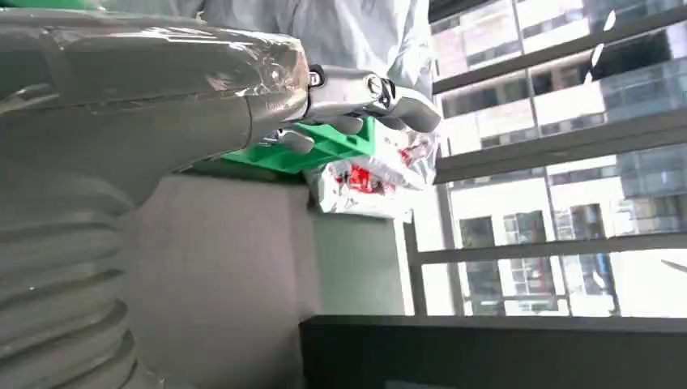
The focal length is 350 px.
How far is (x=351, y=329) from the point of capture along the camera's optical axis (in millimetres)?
323

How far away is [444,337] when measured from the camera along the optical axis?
10.86 inches

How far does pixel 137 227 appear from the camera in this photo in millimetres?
228

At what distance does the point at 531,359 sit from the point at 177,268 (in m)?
0.26

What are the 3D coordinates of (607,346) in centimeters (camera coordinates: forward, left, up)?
(22.2, -16.9, -9.5)

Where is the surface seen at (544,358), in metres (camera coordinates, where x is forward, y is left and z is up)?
(0.239, -0.139, -0.111)

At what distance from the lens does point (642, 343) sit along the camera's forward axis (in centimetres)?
21.3

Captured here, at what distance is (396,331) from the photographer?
0.30 meters

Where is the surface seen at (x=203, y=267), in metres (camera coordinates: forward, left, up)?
(0.270, 0.106, -0.054)

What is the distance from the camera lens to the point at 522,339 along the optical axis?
24.6 cm

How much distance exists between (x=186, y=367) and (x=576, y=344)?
26.5 centimetres

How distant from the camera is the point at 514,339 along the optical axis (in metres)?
0.25

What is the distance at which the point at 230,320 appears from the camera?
28.5cm

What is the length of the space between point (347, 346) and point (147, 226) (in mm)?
201

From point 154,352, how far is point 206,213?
0.10m

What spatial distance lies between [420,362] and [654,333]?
0.505 ft

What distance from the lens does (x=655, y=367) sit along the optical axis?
20.9 centimetres

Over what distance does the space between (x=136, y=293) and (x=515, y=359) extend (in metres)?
0.26
